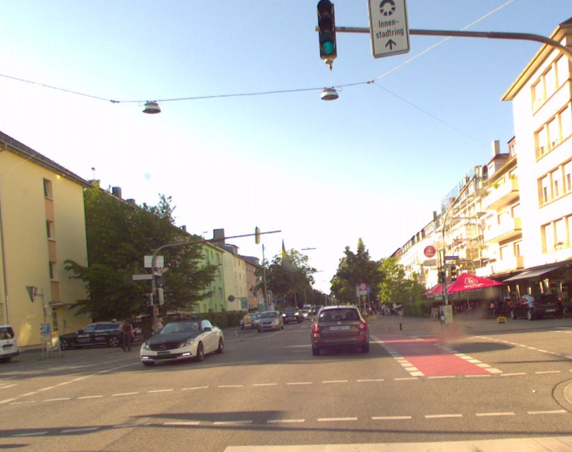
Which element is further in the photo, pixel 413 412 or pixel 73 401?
pixel 73 401

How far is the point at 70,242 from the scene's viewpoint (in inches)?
1414

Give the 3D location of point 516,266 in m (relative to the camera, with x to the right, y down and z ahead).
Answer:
(16.61, 2.75, 32.30)

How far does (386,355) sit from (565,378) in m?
5.31

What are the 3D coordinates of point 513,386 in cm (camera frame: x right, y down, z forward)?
(382, 261, 720)

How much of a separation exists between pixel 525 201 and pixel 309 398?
27231 millimetres

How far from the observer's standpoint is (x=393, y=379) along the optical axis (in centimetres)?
865

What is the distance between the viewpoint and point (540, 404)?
595cm

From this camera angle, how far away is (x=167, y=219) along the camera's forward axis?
33.7 meters

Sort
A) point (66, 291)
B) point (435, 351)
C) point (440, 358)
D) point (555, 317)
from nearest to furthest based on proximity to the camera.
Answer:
point (440, 358), point (435, 351), point (555, 317), point (66, 291)

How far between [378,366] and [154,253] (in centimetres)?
2387

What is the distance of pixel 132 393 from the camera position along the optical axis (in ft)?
30.2

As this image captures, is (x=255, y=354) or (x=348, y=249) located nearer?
(x=255, y=354)

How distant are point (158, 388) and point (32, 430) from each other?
3019 millimetres

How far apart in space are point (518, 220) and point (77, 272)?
1203 inches

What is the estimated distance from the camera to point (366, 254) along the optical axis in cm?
4261

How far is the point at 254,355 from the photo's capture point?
1513cm

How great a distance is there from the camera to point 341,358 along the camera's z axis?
1226 cm

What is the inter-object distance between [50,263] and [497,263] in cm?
3289

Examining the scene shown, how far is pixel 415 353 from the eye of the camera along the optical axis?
12.4 metres

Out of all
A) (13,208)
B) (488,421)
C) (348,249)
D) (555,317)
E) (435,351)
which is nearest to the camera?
(488,421)

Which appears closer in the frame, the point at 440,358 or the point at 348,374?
the point at 348,374

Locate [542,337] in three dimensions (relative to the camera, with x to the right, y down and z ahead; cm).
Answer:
(830, 347, 1402)
